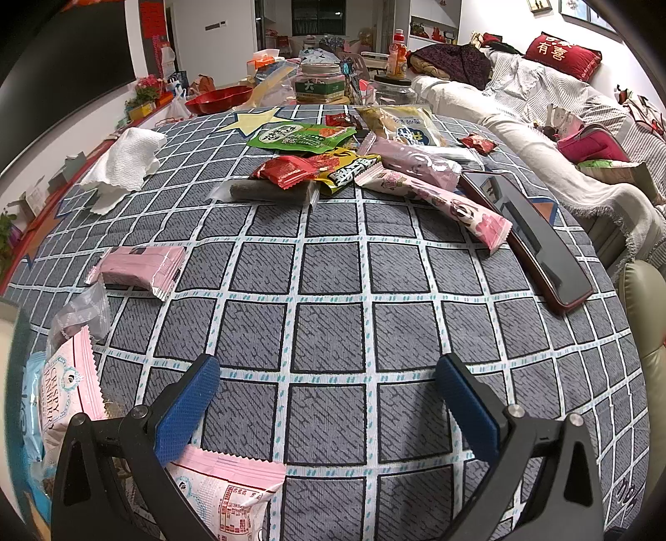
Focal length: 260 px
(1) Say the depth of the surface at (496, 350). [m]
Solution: About 0.130 metres.
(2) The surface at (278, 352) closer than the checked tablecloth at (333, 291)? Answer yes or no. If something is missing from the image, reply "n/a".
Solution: Yes.
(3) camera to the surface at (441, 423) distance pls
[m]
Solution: About 0.108 metres.
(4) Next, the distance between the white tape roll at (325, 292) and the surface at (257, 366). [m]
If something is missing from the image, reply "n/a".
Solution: n/a
